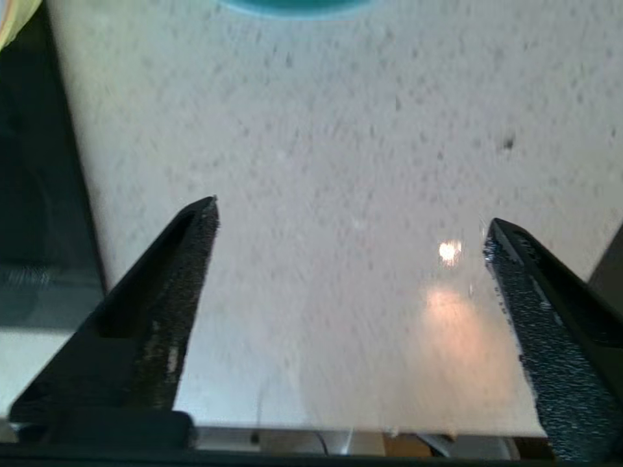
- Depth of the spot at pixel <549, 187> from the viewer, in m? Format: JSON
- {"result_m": 0.218}
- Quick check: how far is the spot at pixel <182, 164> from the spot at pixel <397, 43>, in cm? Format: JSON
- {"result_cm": 10.8}
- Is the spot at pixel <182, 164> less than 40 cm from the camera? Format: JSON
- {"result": true}
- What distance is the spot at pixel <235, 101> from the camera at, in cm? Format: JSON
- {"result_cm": 18.1}
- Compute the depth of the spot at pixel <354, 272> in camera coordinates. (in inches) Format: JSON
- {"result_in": 9.3}
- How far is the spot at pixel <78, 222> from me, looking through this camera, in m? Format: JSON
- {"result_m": 0.206}
